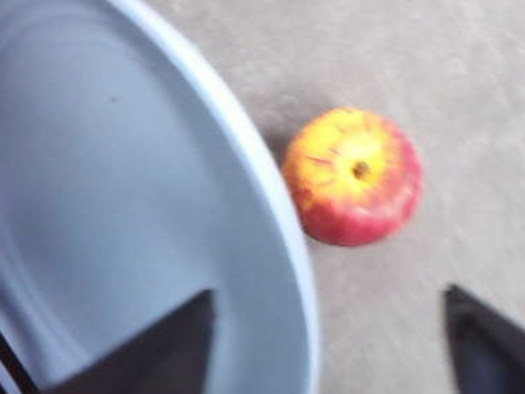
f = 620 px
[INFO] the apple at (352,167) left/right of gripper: Right.
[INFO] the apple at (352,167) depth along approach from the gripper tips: 0.204 meters.
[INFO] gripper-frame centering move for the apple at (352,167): 0.011 meters right, 0.037 meters down.
